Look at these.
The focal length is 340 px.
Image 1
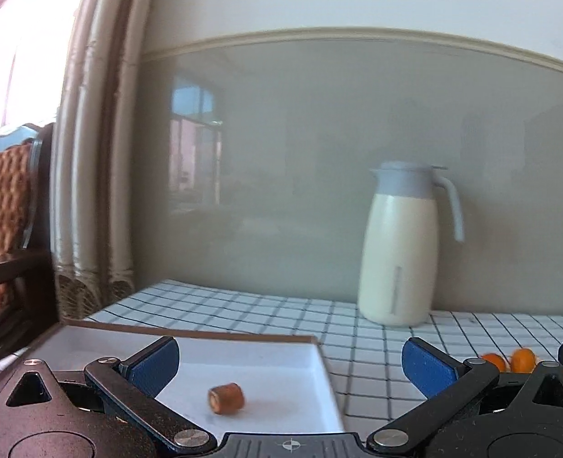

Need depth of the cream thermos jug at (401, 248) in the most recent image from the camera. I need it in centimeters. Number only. 51.5
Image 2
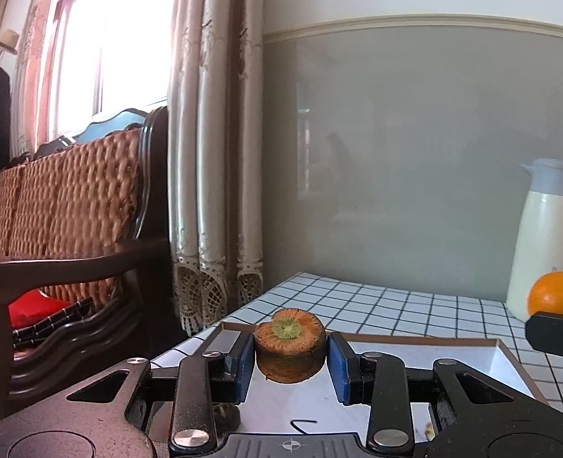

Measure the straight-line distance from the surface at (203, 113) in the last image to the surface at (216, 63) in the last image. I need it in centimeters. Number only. 11.2
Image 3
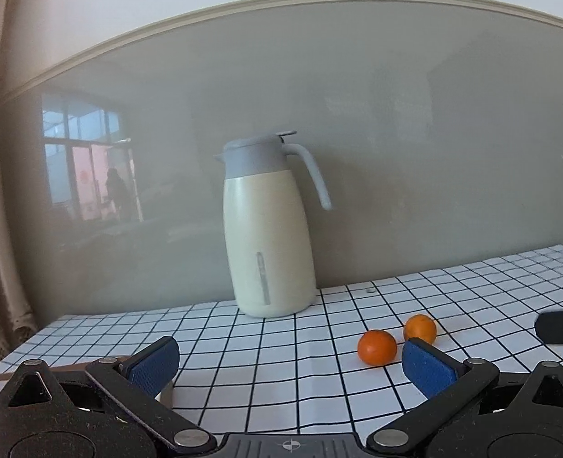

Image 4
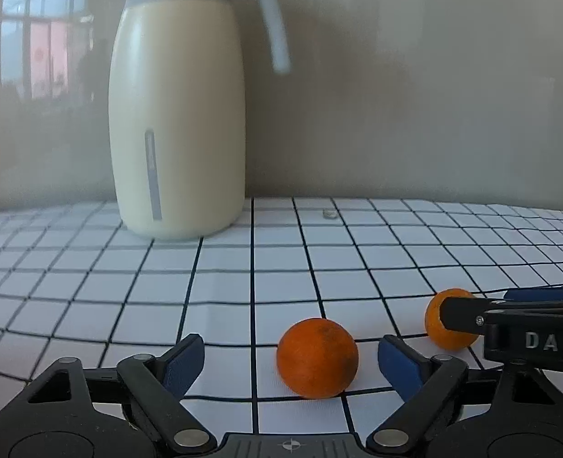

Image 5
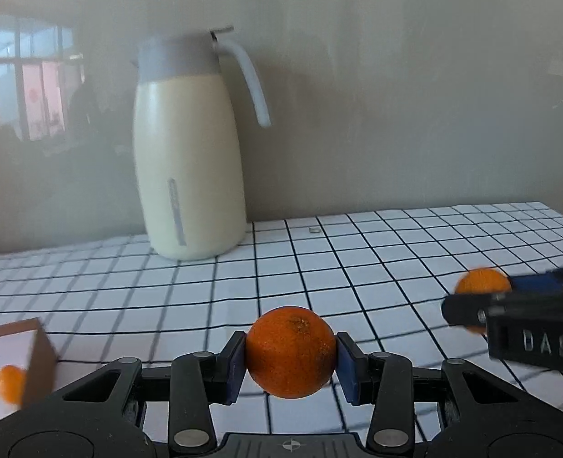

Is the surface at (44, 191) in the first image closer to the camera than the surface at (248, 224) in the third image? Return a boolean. false
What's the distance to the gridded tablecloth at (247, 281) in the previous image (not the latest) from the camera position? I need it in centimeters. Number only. 25.4
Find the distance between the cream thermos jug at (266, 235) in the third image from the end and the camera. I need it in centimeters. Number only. 48.7
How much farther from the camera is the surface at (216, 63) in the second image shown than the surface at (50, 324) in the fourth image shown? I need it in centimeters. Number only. 44.3
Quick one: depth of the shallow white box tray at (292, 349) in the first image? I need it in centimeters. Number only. 38.5
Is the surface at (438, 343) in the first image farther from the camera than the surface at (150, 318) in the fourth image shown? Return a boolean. true
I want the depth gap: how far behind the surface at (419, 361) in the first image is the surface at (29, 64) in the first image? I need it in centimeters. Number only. 89.1
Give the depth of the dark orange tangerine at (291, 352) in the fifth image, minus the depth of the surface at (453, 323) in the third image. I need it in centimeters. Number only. -26.7
